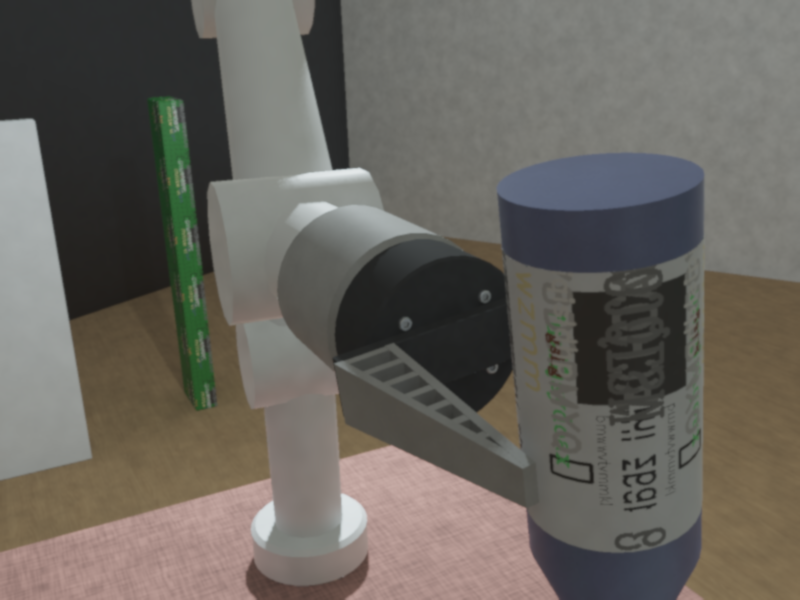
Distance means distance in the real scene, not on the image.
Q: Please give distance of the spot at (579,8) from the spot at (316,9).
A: About 1.39m
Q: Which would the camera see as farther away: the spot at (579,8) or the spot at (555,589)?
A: The spot at (579,8)
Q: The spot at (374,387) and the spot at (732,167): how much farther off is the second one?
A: About 3.31m
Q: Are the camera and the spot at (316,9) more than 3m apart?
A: Yes
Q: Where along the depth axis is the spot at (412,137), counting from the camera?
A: About 4.46m
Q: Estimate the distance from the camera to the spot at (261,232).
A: About 0.40m
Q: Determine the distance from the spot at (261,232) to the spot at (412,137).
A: About 4.15m
